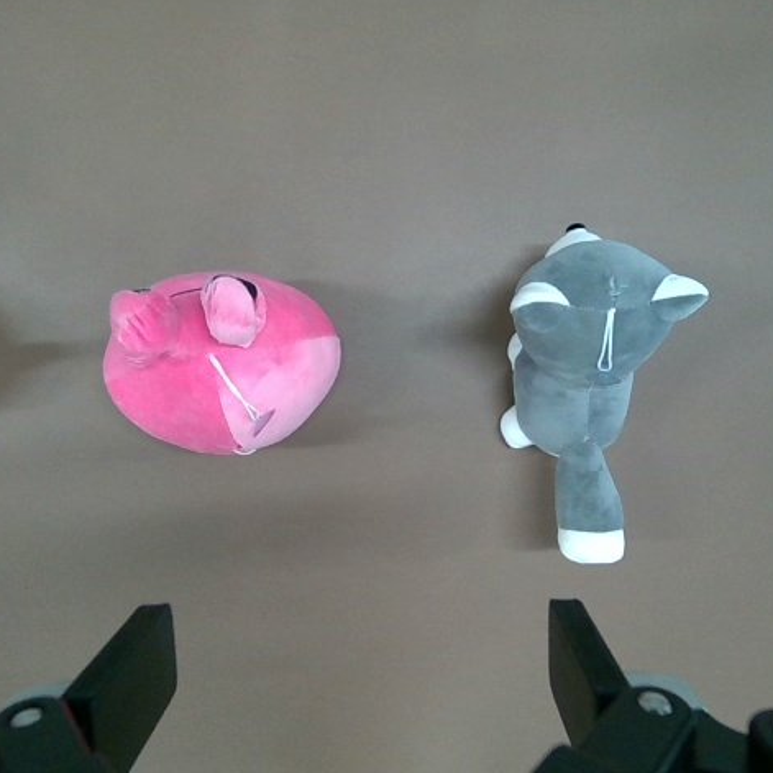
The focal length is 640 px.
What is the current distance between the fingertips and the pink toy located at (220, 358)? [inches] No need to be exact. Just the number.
13
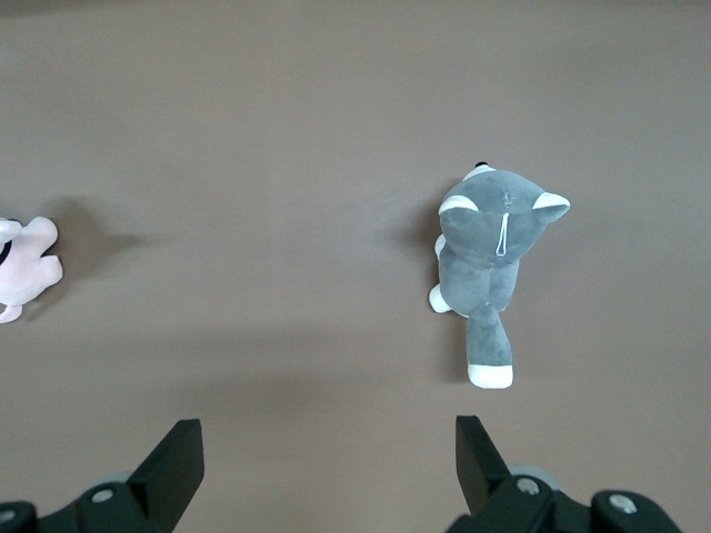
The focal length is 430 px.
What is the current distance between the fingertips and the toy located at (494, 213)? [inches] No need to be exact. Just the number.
14
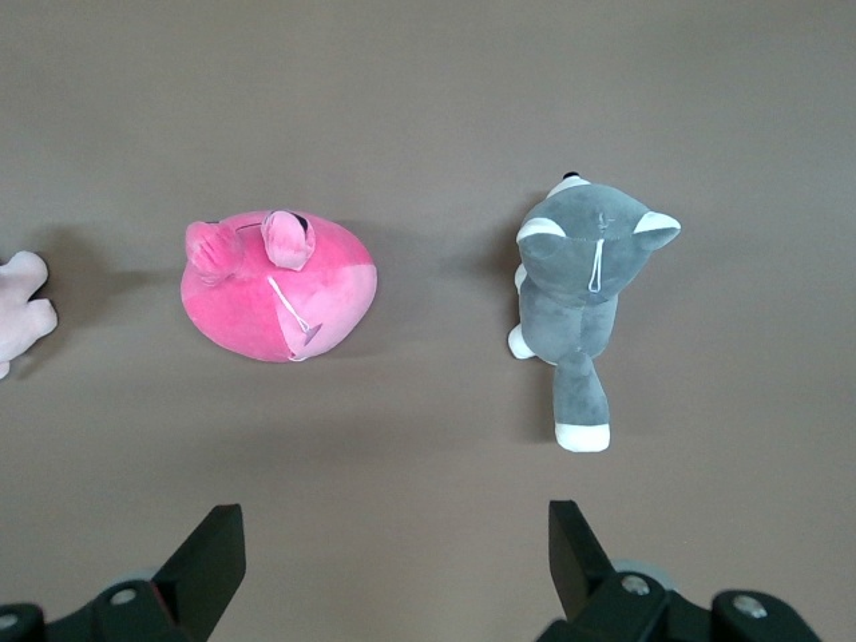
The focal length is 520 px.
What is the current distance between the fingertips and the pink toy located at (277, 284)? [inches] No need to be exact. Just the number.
13
